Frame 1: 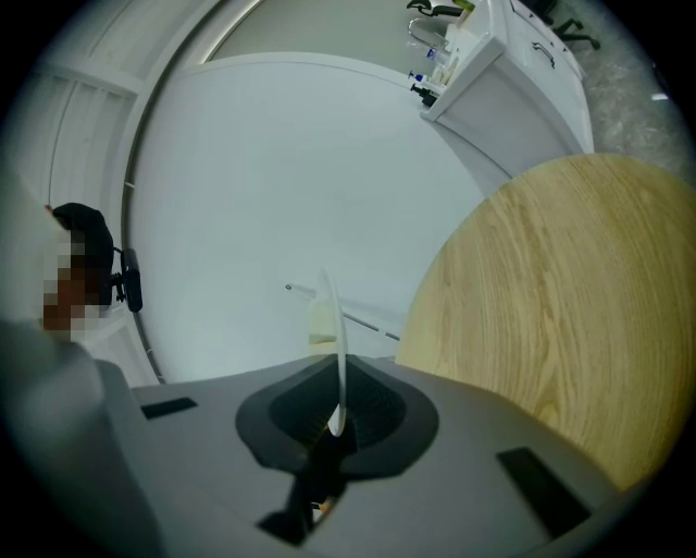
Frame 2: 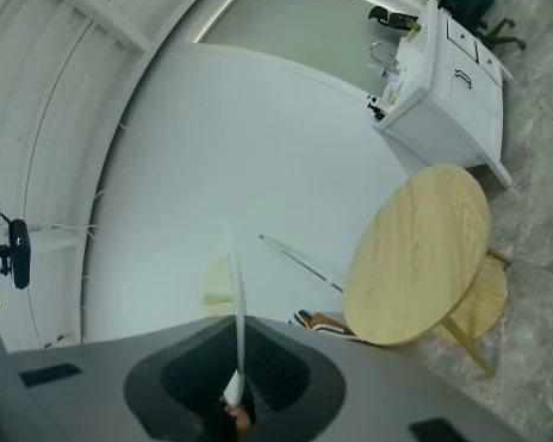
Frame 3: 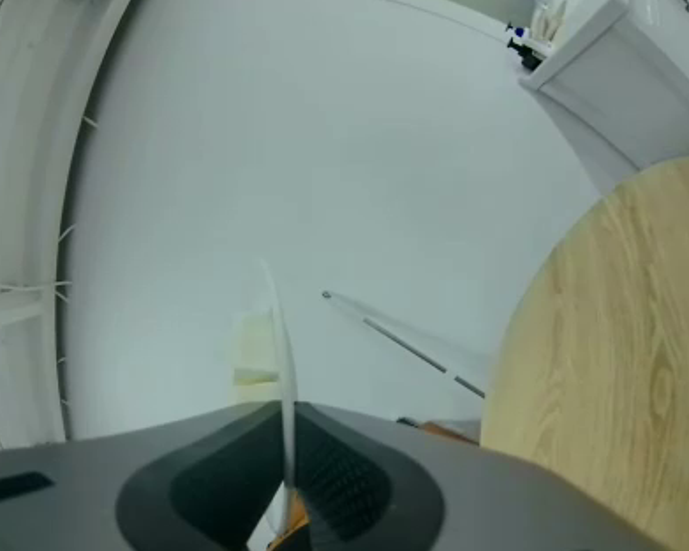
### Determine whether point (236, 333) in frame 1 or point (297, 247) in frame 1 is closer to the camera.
Point (297, 247) in frame 1.

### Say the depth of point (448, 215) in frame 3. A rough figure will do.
91 cm.

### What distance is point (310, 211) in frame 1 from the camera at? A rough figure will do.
73 cm.

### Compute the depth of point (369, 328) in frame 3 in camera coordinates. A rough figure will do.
99 cm.

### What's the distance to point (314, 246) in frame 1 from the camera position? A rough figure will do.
78 cm.

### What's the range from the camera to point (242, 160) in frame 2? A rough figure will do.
118 cm.

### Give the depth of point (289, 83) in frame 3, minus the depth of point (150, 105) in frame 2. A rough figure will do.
-32 cm.

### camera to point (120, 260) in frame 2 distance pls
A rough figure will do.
127 cm.

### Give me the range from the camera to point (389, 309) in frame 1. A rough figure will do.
86 cm.

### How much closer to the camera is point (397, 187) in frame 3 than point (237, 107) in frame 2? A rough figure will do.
26 cm.

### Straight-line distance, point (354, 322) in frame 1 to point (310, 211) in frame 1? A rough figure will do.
62 cm.

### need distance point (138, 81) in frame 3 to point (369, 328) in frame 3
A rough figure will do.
163 cm.

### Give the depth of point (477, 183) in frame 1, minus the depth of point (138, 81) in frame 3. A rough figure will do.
-25 cm.

